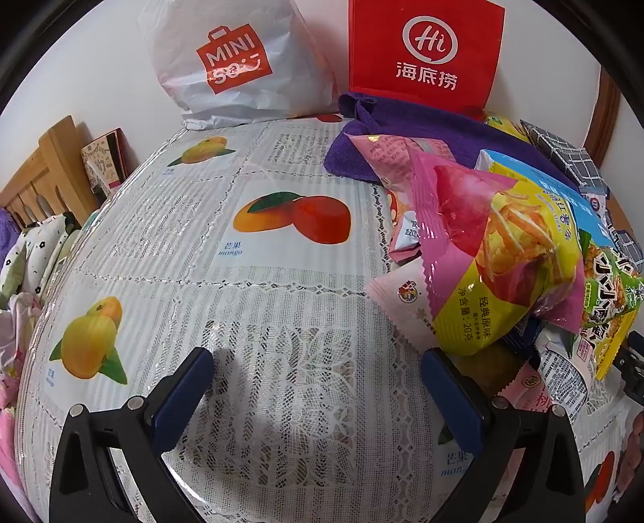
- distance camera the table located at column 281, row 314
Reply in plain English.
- The table located at column 281, row 314 lies at roughly 124 mm from the camera.
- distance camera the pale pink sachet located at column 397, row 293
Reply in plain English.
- The pale pink sachet located at column 397, row 293 lies at roughly 115 mm from the camera.
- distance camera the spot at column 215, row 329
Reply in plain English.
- The spot at column 215, row 329 lies at roughly 118 mm from the camera.
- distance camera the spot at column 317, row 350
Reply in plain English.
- The spot at column 317, row 350 lies at roughly 113 mm from the camera.
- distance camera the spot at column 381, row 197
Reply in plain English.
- The spot at column 381, row 197 lies at roughly 184 mm from the camera.
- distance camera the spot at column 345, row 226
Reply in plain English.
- The spot at column 345, row 226 lies at roughly 163 mm from the camera.
